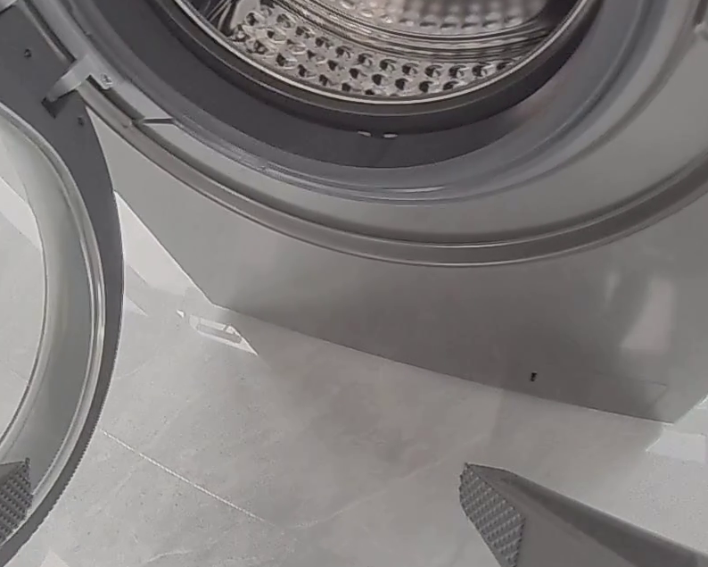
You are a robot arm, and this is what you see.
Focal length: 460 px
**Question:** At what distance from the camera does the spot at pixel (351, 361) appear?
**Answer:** about 58.1cm

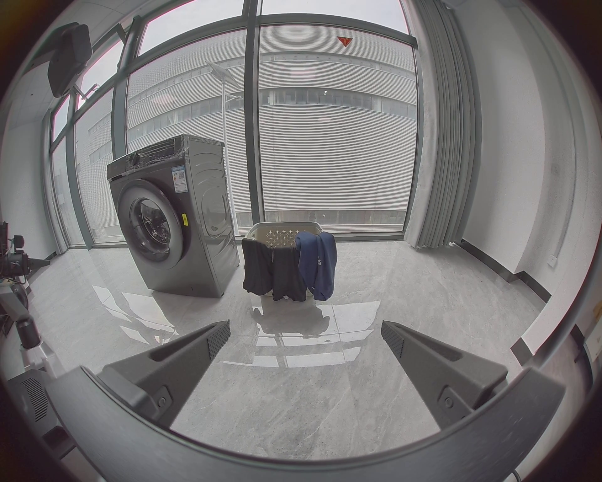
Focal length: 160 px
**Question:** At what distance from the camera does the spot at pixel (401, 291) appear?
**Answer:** about 87.3cm

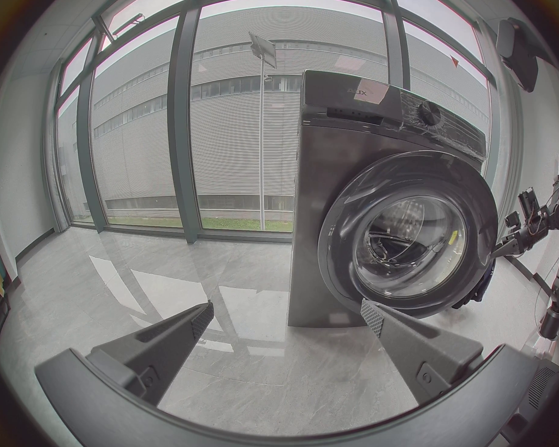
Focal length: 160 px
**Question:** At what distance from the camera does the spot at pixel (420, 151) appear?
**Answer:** about 24.9cm

